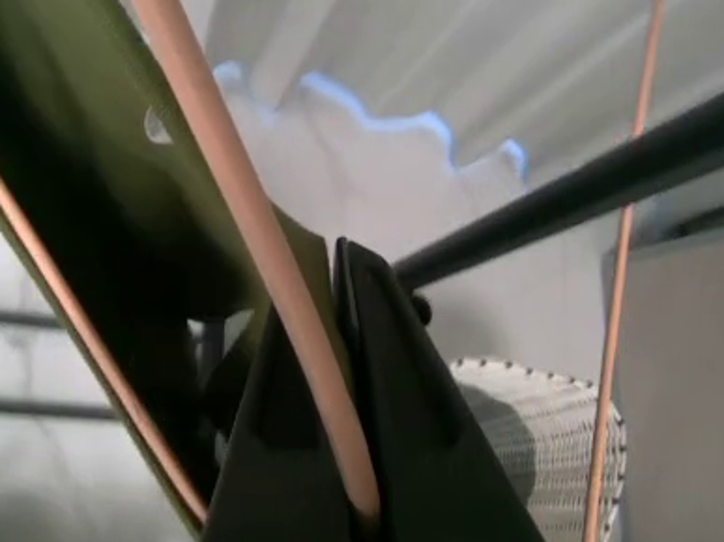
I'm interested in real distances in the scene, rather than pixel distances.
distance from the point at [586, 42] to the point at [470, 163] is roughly 0.41 m
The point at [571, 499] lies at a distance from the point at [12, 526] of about 0.82 m.
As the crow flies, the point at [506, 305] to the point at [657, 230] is 0.45 m.
